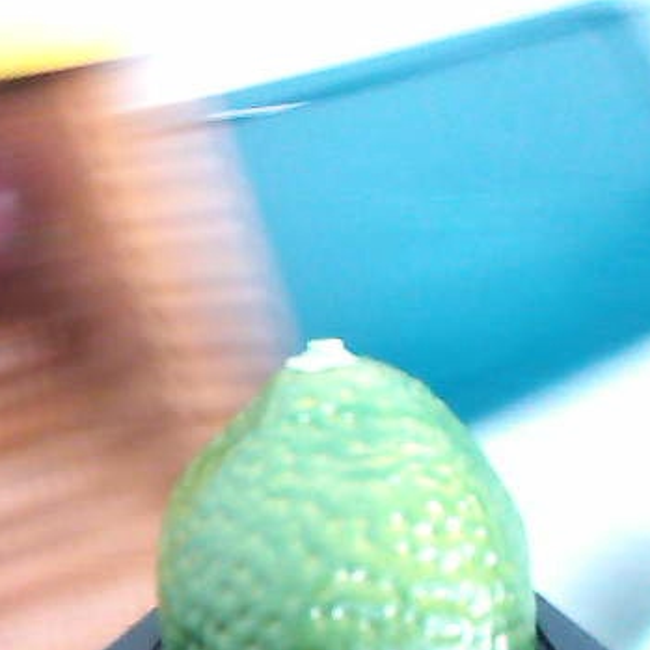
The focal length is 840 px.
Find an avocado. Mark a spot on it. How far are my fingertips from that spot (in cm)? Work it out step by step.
Where the fingertips would meet: at (361, 616), depth ≈ 12.3 cm
Avocado: at (351, 600), depth ≈ 8.6 cm
Ahead = object depth - fingertip depth = 8.6 - 12.3 = -3.7 cm
Right of the fingertips ≈ -0.1 cm
Down from the fingertips ≈ -1.1 cm
Straight-line distance = √(ahead² + right² + down²) = √((-3.7)² + (-0.1)² + (-1.1)²) = 3.9 cm
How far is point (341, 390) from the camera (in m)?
0.105
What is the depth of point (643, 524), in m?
0.335
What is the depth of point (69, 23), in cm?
25.7
